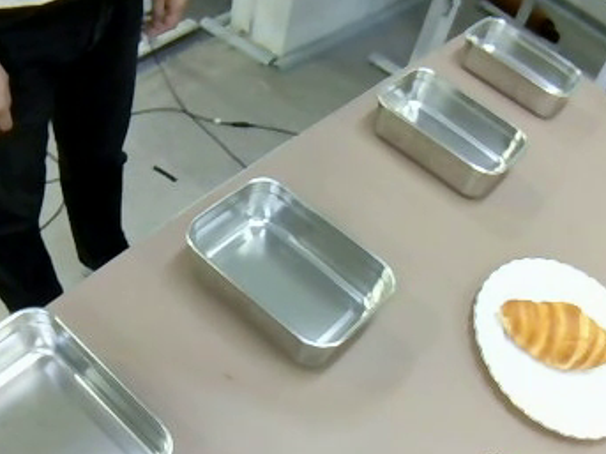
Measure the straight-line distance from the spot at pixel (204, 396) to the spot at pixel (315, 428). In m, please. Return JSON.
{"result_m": 0.102}

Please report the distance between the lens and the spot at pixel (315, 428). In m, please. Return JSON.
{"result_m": 0.543}

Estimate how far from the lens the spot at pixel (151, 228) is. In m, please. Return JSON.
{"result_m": 1.791}

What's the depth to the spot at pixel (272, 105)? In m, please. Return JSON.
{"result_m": 2.234}

